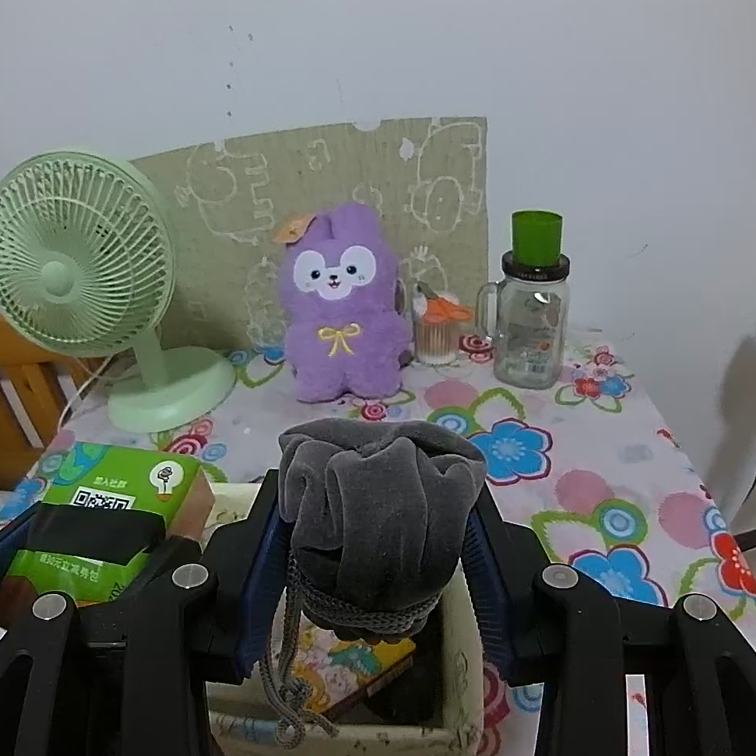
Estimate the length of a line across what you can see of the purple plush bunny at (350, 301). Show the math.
Real span ~ 12.1 cm
Opposite edges: (284, 308), (394, 298)
Apparent span = sqrt((394 - 284)**2 + (308 - 298)**2) = 110 px
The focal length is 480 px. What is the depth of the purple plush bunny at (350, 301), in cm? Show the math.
Depth = focal length * real span / apparent span = 480 * 12.1 / 110 = 52.8 cm
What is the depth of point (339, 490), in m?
0.092
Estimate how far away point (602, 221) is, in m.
0.552
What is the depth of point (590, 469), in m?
0.393
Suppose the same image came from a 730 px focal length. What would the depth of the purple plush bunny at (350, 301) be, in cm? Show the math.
Depth = focal length * real span / apparent span = 730 * 12.1 / 110 = 80.3 cm
